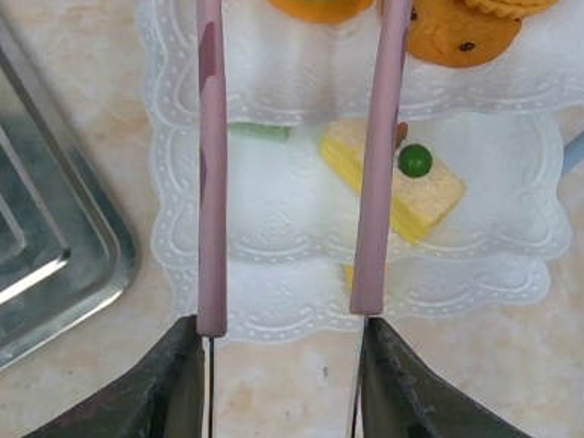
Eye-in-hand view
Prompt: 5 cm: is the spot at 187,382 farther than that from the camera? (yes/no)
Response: yes

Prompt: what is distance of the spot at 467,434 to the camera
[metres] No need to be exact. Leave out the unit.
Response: 0.08

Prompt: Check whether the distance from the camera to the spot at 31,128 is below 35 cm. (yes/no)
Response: no

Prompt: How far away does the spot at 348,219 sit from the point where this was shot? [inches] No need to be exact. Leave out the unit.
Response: 12

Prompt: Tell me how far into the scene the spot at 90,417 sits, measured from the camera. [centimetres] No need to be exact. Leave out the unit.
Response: 9

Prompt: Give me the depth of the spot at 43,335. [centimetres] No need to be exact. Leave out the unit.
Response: 43

